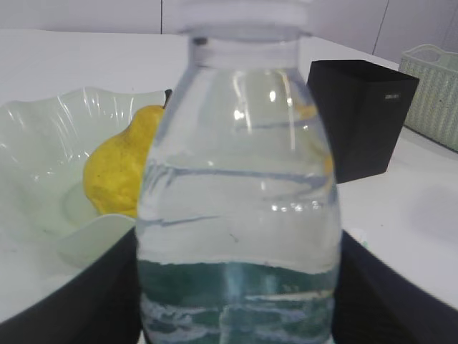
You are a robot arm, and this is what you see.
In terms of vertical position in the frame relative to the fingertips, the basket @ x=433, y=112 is further up.
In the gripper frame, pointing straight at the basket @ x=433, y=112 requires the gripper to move down.
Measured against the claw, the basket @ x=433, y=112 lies right.
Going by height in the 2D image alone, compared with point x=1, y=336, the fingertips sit higher.
